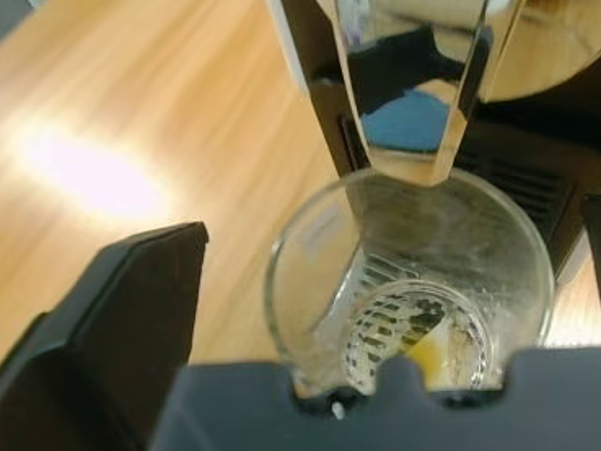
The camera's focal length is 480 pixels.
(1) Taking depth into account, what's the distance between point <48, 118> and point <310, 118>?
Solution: 17.0cm
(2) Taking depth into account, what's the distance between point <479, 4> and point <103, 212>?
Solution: 26.2cm
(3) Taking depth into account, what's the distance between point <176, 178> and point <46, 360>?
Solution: 22.6cm
